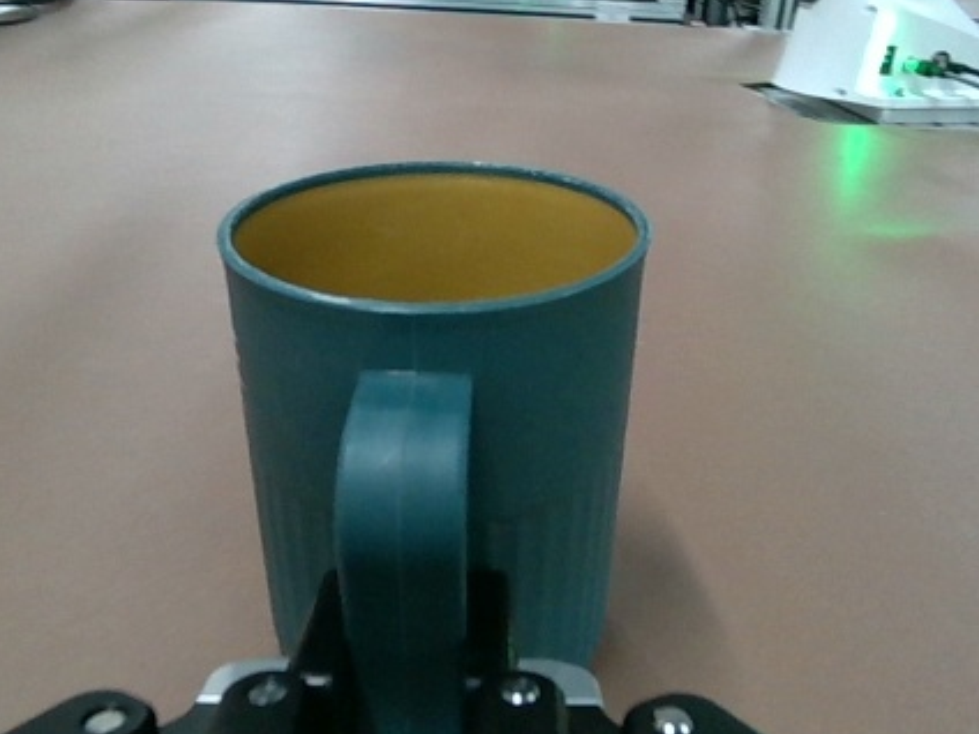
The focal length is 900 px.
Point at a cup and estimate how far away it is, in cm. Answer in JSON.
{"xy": [432, 315], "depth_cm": 13.6}
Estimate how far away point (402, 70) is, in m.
0.927
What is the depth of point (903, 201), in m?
0.559
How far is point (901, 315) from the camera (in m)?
0.386
